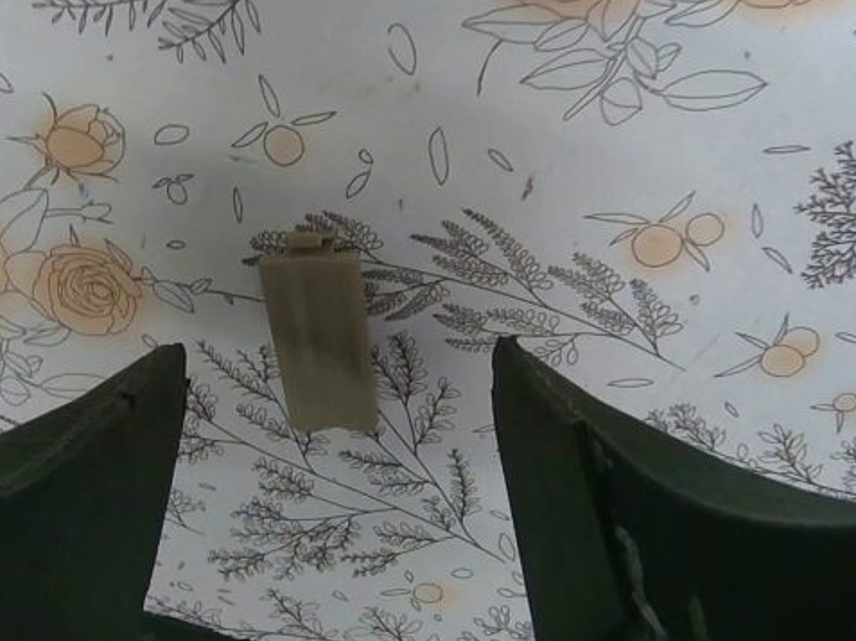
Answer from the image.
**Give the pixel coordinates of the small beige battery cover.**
(322, 343)

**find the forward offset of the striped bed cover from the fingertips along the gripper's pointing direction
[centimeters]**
No striped bed cover in view.

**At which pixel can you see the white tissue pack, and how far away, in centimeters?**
Can't see any white tissue pack.

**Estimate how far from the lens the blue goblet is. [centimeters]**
Not in frame.

